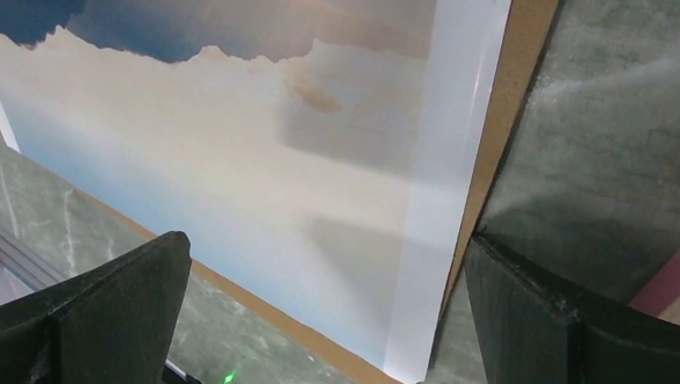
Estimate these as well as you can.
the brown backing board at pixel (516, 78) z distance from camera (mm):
117
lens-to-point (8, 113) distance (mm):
312
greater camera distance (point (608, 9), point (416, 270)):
point (416, 270)
